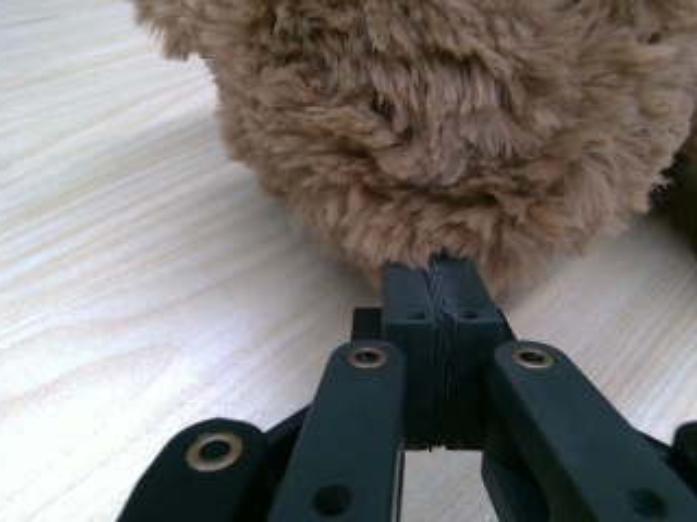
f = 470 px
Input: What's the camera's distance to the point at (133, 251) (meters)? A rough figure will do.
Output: About 0.16 meters.
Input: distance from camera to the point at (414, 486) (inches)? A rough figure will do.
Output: Close to 5 inches.
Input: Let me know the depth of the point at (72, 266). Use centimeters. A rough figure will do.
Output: Maybe 16 centimeters.
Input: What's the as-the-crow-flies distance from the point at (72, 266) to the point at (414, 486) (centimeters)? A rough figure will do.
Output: The distance is about 13 centimeters.
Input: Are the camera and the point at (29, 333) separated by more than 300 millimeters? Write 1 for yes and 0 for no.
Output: 0
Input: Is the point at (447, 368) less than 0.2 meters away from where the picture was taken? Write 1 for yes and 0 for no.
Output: 1
